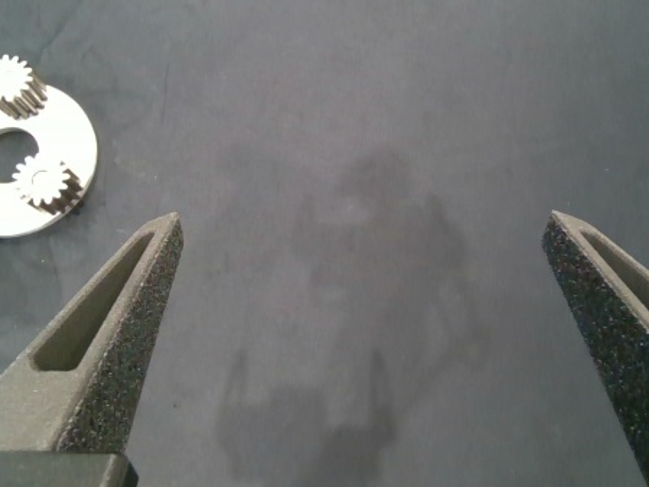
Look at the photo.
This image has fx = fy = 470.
The spot at column 282, row 242 sits 39.1 cm from the camera.
The spot at column 532, row 90 appears at a camera distance of 44.8 cm.
The estimated depth of the spot at column 484, row 127 from the camera is 43.3 cm.
In camera coordinates, the spot at column 33, row 393 has a depth of 7.2 cm.
